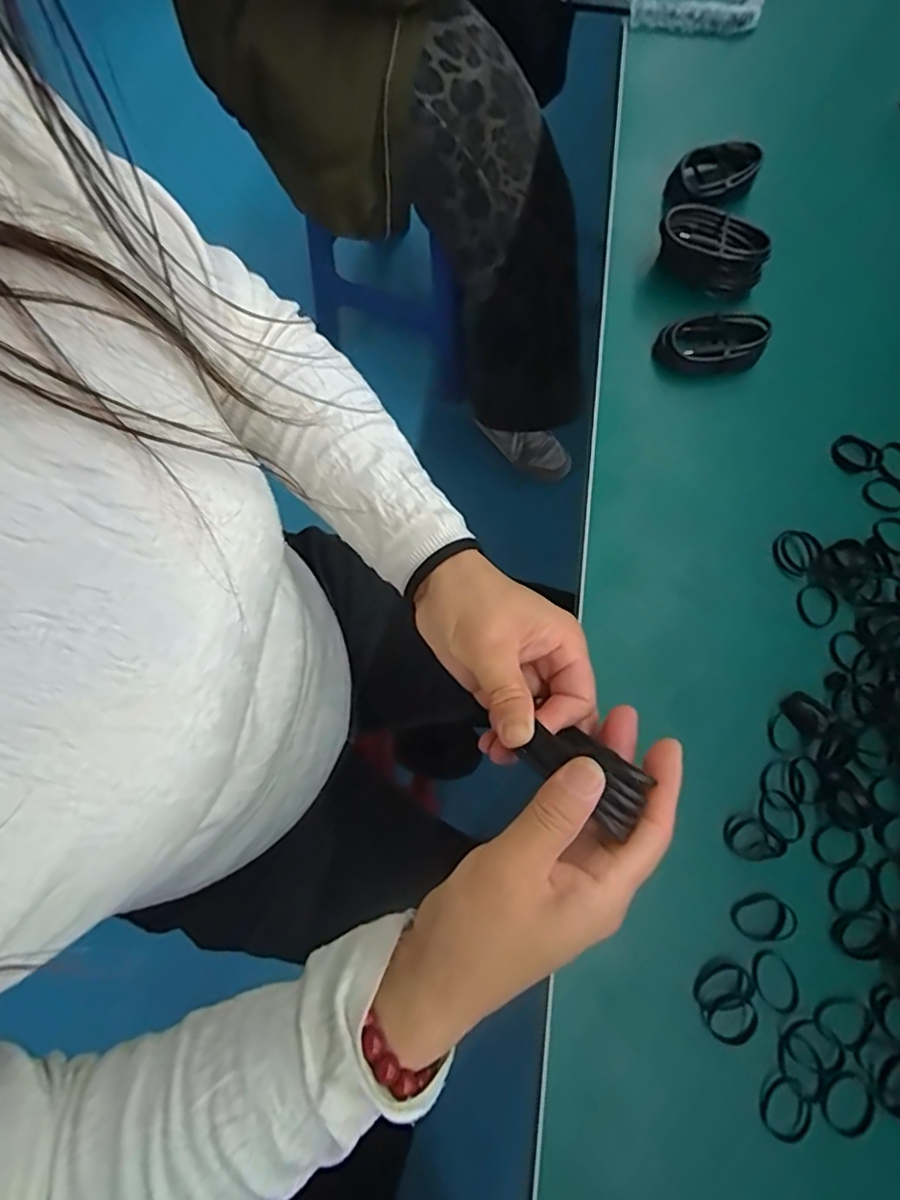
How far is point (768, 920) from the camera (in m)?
0.324
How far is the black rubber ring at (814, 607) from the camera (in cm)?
37.8
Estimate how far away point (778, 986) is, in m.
0.315
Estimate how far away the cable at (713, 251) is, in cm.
43.6
